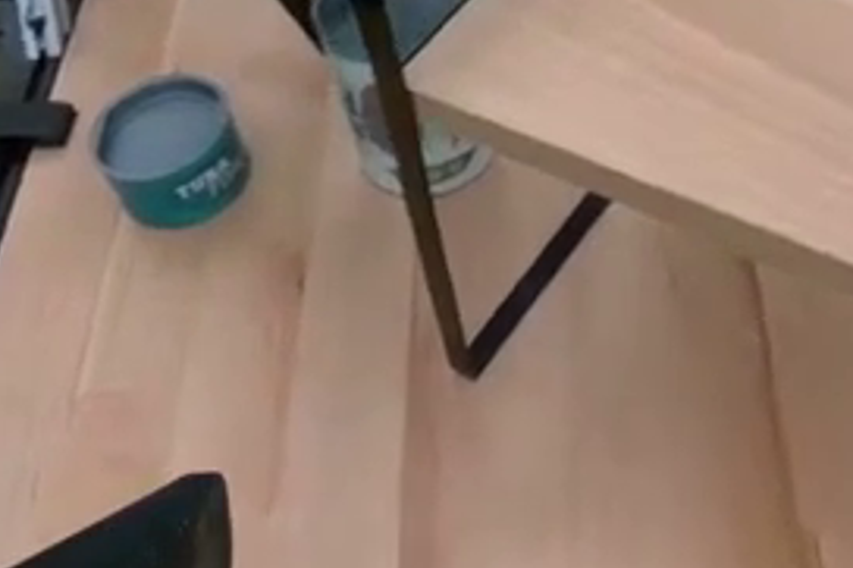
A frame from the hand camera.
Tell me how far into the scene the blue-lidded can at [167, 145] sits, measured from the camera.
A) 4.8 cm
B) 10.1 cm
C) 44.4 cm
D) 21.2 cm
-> C) 44.4 cm
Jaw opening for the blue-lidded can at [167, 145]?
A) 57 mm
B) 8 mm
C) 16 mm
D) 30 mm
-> A) 57 mm
